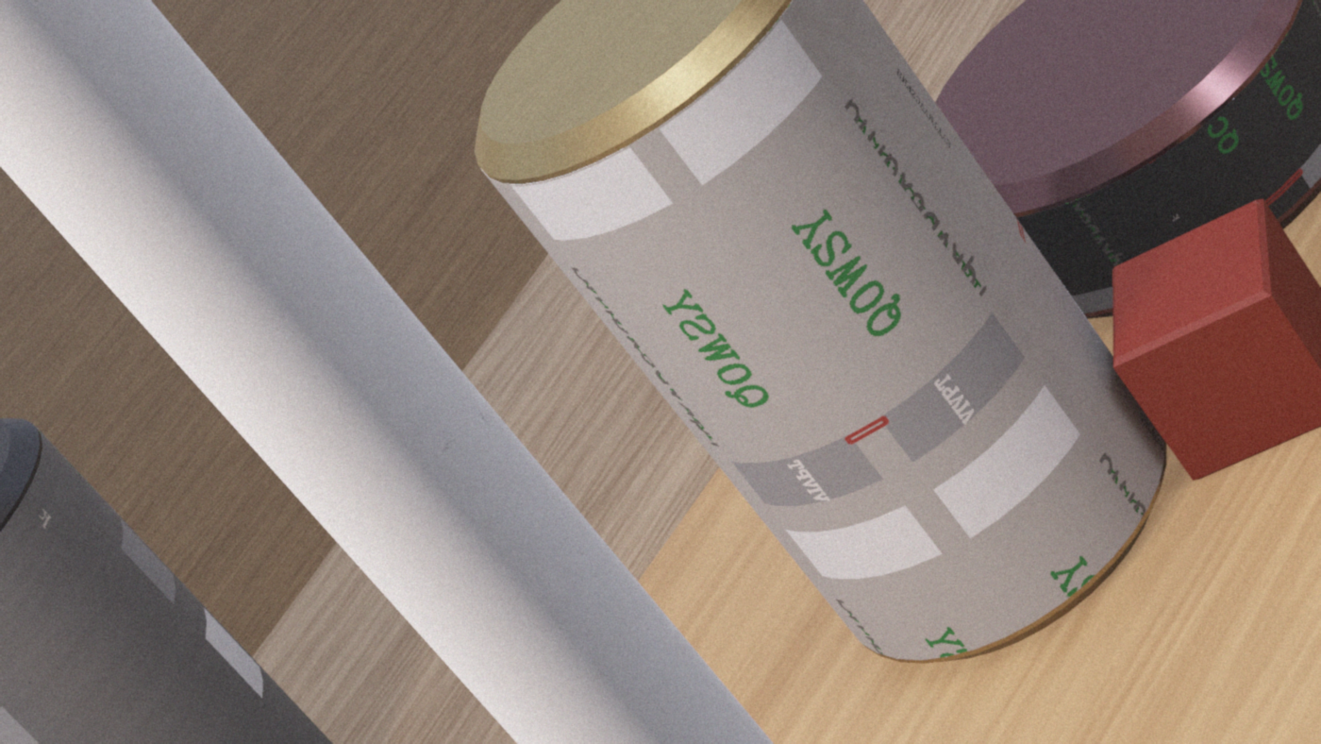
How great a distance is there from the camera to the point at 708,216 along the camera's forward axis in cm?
45.6

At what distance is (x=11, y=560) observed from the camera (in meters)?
0.574

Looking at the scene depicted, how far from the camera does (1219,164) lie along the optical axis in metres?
0.537

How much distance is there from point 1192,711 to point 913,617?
56mm

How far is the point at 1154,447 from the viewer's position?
19.97 inches

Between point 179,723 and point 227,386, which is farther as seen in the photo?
point 179,723

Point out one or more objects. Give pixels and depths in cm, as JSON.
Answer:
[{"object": "block", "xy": [1221, 339], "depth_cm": 48.9}]

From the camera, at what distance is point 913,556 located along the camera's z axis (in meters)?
0.490

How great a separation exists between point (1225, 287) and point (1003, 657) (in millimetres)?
73

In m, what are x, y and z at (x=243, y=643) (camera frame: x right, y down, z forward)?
(-0.312, 0.203, 2.208)

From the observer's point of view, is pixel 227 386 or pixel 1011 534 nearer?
pixel 227 386

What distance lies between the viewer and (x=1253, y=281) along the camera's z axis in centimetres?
48.7

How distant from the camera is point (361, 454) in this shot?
226 mm

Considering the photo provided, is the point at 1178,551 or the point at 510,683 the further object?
the point at 1178,551

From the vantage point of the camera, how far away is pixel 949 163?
1.567 feet

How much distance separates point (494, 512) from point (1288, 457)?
0.955 ft

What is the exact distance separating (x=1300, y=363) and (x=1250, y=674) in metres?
0.058

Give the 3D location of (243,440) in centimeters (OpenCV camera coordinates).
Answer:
(-35.3, 5.8, 250.1)
